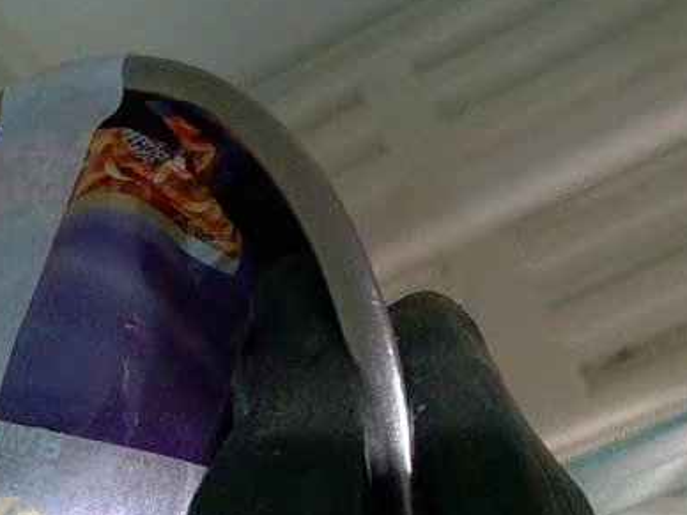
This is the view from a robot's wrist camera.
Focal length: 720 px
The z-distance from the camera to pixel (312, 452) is 0.060 m.
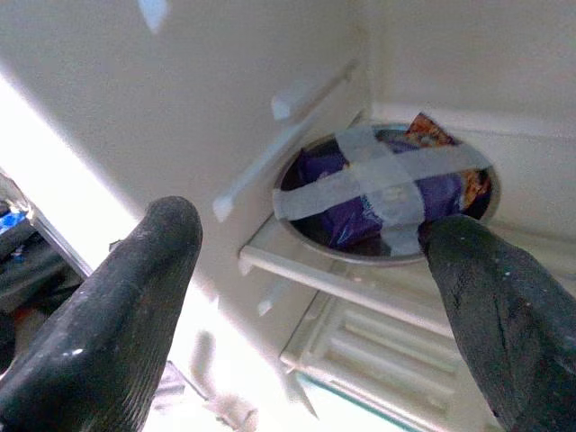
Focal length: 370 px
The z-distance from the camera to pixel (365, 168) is 0.259 m.
